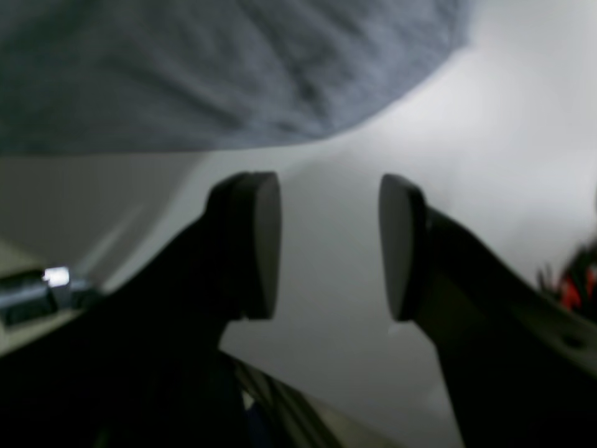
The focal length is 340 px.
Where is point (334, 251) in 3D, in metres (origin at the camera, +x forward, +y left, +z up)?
(0.290, -0.032, -0.023)

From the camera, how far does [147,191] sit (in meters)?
0.20

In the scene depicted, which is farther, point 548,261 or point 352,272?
point 548,261

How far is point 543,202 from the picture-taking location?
47.1cm

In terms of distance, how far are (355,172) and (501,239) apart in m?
0.28

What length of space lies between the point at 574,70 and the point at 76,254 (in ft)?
1.96

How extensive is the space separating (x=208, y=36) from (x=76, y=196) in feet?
0.37

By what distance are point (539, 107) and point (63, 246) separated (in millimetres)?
510

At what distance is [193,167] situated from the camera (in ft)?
0.70

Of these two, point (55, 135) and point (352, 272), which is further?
point (352, 272)

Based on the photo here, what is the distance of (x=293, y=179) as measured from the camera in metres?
0.25

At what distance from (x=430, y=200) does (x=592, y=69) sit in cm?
37.4

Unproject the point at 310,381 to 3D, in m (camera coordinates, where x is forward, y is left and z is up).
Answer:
(0.311, -0.011, -0.144)

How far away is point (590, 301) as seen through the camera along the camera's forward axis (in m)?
0.58

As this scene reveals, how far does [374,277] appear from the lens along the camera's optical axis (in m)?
0.32

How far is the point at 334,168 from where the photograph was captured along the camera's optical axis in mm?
270

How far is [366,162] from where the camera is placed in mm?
286

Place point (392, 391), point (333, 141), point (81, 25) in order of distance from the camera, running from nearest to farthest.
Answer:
point (81, 25)
point (333, 141)
point (392, 391)

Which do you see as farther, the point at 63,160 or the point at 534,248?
the point at 534,248

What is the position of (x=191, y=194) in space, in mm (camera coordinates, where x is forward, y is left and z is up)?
(216, 65, 18)

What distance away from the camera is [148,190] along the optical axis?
20.4cm

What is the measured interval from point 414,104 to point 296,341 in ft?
0.77

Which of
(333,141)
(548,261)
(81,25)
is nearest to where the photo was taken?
(81,25)
